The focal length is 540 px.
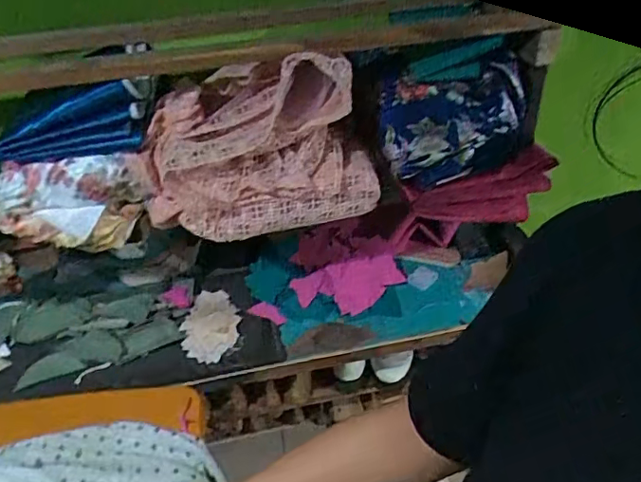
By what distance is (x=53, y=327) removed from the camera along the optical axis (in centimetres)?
94.6

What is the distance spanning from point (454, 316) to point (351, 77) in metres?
0.47

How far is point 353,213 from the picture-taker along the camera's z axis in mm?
789

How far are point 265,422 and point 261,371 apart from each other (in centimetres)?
41.0

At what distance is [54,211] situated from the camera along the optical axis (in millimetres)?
741

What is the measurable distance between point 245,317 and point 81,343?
0.924 feet

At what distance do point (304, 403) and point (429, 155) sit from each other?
60.4cm

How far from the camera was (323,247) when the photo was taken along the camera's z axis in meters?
1.04

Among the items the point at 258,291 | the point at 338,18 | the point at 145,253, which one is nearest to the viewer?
the point at 338,18

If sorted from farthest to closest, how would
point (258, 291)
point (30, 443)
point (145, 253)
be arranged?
point (145, 253) > point (258, 291) > point (30, 443)

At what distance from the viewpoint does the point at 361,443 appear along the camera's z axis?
43.4 centimetres

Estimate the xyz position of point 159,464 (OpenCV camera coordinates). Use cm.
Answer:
(-19.4, 27.0, 64.7)

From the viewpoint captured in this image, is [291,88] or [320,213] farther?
[320,213]

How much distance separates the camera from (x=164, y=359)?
2.918ft

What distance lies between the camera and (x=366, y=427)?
1.427 feet

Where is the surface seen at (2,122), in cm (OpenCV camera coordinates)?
(-48.9, -18.2, 82.5)

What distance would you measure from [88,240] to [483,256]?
2.309 ft

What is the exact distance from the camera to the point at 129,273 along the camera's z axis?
1086mm

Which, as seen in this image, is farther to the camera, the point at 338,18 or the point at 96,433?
the point at 338,18

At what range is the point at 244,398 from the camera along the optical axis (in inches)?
39.72

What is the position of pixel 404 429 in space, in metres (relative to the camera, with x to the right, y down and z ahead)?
(0.066, 0.148, 0.423)

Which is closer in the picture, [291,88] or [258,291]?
[291,88]

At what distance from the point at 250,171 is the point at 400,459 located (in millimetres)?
440
